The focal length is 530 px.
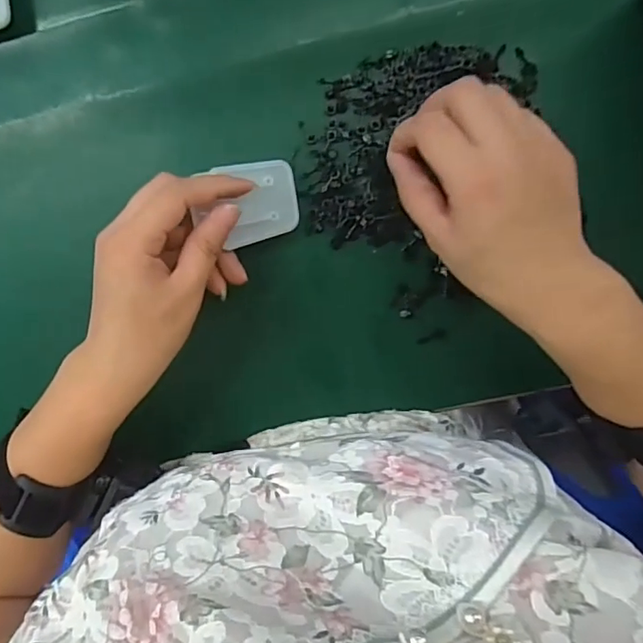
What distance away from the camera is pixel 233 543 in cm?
21.1

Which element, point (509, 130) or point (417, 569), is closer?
point (417, 569)

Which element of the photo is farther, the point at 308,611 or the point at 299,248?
the point at 299,248

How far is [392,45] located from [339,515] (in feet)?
0.864

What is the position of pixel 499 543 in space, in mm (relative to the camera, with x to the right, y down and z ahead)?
(60, 78, 205)

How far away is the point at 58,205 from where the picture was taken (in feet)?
1.071

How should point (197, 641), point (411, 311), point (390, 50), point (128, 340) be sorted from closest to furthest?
1. point (197, 641)
2. point (128, 340)
3. point (390, 50)
4. point (411, 311)

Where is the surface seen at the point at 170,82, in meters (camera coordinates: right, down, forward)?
(-0.095, -0.150, 0.312)

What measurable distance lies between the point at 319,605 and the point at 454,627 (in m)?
0.046

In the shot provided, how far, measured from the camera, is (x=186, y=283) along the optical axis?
0.263 metres

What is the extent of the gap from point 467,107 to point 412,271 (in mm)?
109

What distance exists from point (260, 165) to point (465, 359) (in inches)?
7.05

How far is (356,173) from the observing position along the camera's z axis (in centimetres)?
33.4

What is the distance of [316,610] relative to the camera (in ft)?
0.630

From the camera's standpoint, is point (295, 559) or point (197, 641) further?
point (295, 559)

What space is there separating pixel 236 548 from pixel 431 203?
19.6 centimetres

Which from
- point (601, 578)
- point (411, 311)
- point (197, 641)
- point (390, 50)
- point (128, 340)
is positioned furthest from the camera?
point (411, 311)

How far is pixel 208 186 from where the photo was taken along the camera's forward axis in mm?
268

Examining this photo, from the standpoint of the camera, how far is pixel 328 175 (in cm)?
33.3

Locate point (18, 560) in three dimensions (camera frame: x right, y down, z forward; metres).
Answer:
(-0.172, 0.135, 0.283)

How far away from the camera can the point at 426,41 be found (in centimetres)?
31.9

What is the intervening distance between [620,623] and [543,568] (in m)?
0.026

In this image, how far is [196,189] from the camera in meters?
0.263
